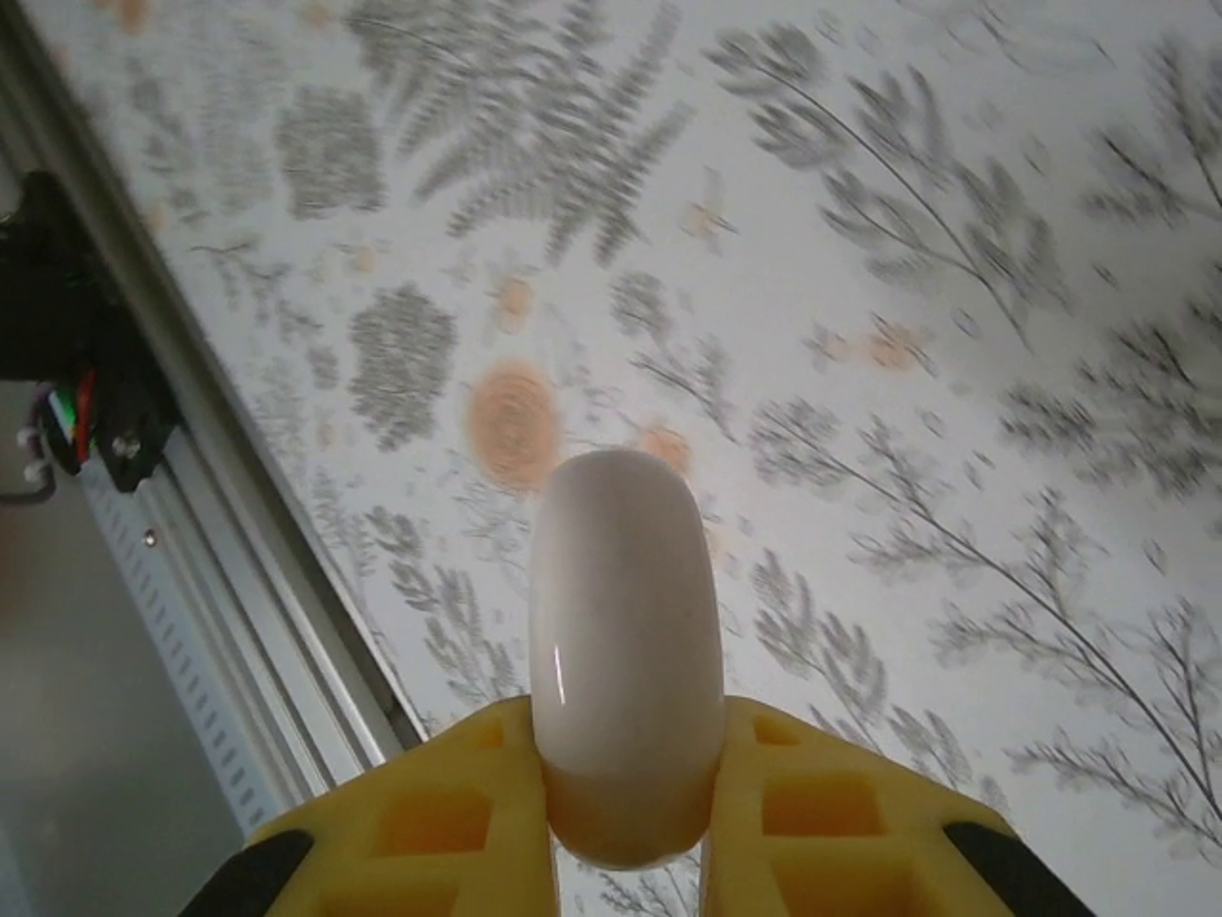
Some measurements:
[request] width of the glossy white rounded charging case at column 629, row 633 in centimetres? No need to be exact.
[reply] roughly 2cm
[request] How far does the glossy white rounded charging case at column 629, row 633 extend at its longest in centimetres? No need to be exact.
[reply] roughly 4cm
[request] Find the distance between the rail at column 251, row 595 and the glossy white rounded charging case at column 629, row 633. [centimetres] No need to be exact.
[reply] roughly 33cm
